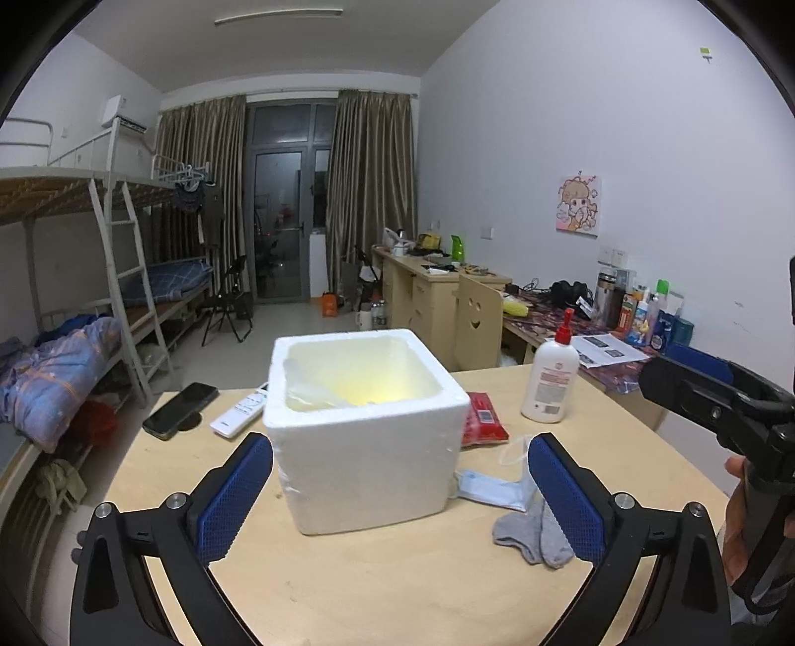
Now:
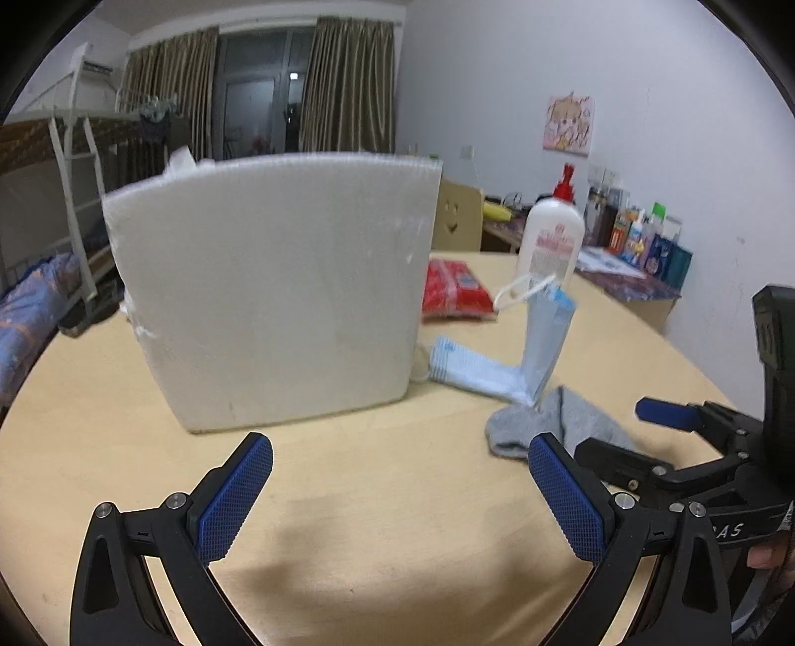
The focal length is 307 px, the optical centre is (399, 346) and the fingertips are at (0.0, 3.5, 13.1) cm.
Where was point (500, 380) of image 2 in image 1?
[505, 495]
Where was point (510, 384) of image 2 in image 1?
[511, 497]
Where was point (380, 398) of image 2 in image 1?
[428, 511]
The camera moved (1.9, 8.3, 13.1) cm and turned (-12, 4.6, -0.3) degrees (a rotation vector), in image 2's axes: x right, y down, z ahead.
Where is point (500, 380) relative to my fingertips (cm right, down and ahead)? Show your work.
Match in image 1: (505, 495)
Lens distortion: too large to triangulate
Estimated depth: about 23.5 cm
Right of the camera: about 8.1 cm
Down from the camera: about 2.7 cm
Offset = (right, down, depth) - fingertips = (8.1, 2.7, 23.5) - (0.0, 3.5, 13.1) = (8.1, -0.8, 10.4) cm
Between the fingers? no
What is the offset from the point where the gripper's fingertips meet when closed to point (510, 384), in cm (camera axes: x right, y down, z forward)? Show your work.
Match in image 1: (511, 497)
Lens distortion: too large to triangulate
Estimated depth: about 23.3 cm
Right of the camera: about 8.9 cm
Down from the camera: about 3.1 cm
Offset = (right, down, depth) - fingertips = (8.9, 3.1, 23.3) - (0.0, 3.5, 13.1) = (8.9, -0.4, 10.2) cm
Between the fingers? no
